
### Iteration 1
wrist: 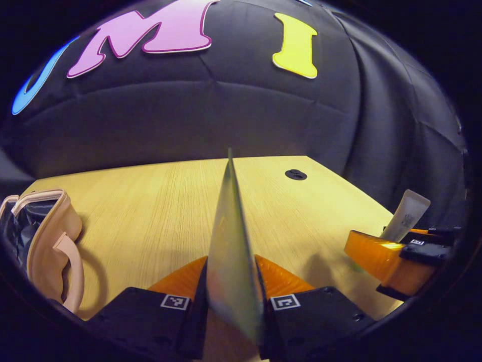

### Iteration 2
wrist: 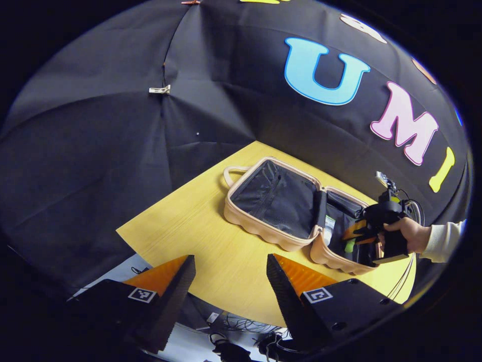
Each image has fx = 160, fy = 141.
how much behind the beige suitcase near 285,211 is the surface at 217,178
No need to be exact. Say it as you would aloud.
Five inches
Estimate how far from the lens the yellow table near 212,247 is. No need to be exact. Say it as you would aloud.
Thirteen inches
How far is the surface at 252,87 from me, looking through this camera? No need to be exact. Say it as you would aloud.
Twenty-three inches
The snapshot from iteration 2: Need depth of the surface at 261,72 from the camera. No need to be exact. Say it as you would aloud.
Twenty inches
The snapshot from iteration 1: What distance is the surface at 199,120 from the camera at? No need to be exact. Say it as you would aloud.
Fourteen inches
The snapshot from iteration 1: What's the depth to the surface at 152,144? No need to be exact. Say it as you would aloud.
Fourteen inches
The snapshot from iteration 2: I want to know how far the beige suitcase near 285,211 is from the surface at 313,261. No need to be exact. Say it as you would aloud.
Seven inches
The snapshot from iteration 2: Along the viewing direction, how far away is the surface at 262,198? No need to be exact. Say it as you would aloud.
Sixteen inches
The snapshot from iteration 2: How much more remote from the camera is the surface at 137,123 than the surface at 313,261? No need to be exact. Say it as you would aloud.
Five inches
